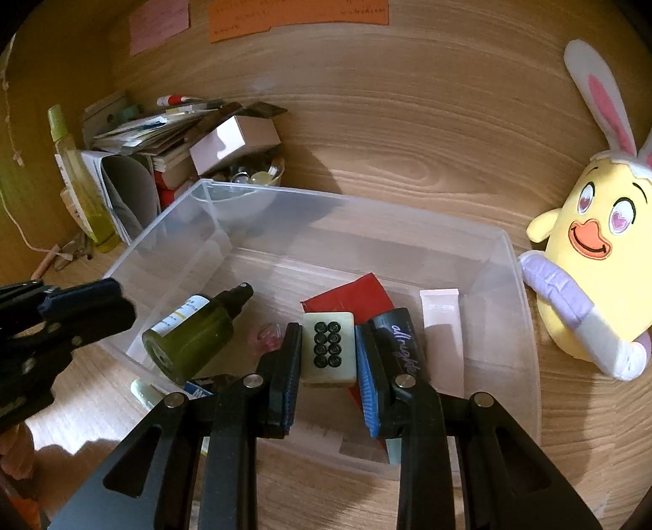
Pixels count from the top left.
Between the point at (249, 112) and the point at (516, 349), what's closest to the camera? Tell me briefly.
Answer: Closer: the point at (516, 349)
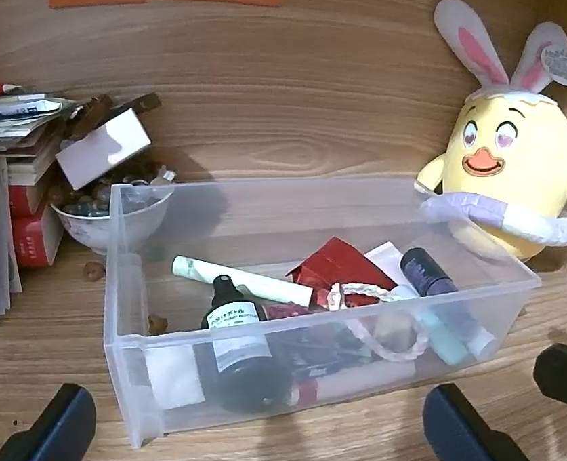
Between the point at (355, 75) and the point at (419, 430), what's closest to the camera? Tell me briefly.
Answer: Closer: the point at (419, 430)
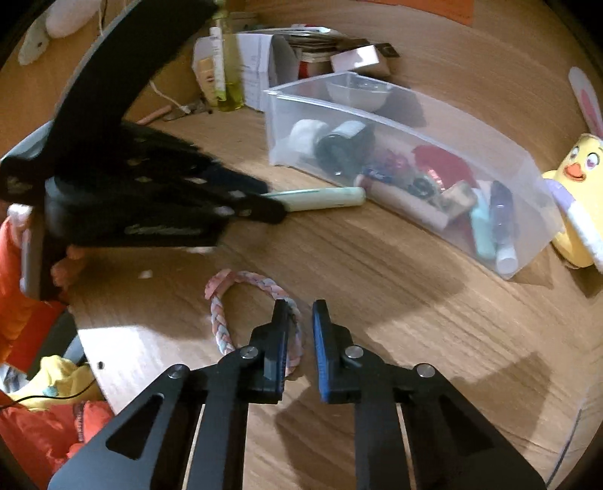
Between the point at (325, 273) and the point at (205, 347), what's closest to the camera? Tell me briefly.
Answer: Closer: the point at (205, 347)
